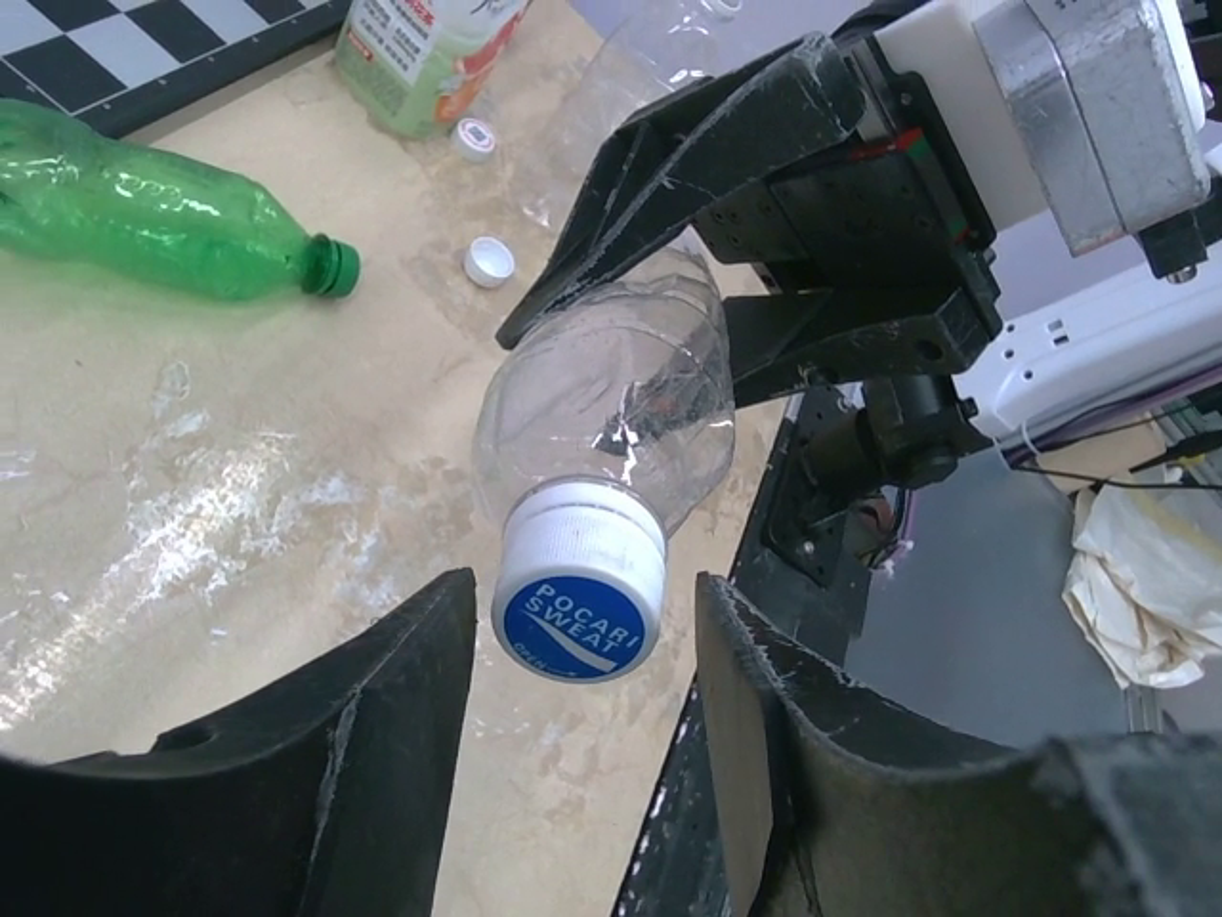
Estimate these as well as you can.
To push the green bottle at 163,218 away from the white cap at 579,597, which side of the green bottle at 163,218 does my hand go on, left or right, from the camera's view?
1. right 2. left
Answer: 1
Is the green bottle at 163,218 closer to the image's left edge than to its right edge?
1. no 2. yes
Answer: 2
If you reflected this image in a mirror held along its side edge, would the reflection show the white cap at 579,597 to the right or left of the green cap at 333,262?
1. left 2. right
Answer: 1
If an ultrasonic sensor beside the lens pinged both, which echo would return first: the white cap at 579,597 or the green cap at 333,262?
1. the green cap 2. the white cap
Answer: 2
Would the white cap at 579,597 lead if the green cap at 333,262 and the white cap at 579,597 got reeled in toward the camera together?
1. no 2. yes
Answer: 2
